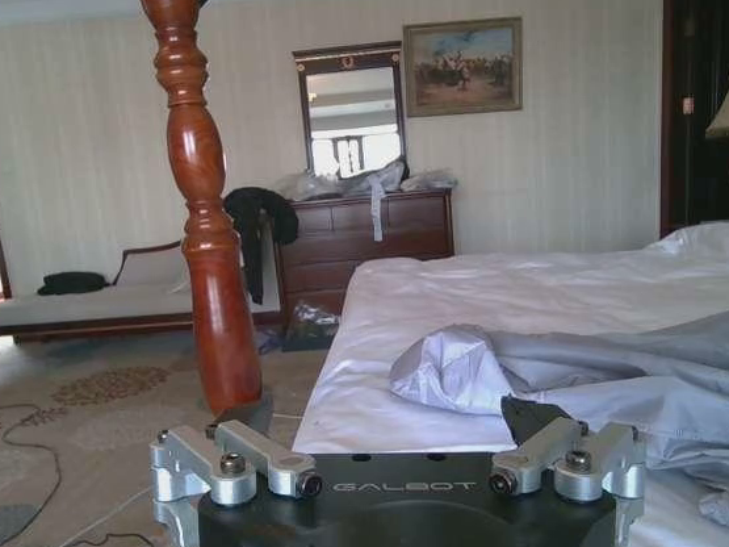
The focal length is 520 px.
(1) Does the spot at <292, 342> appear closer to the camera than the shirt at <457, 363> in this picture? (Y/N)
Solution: N
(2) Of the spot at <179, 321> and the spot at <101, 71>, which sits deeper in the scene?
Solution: the spot at <101, 71>
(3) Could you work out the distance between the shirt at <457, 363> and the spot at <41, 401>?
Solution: 2.74 m
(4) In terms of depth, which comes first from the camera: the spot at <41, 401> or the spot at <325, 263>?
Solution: the spot at <41, 401>
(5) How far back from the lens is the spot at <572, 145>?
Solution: 3.74 m
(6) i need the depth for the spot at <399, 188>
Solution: 3.41 m
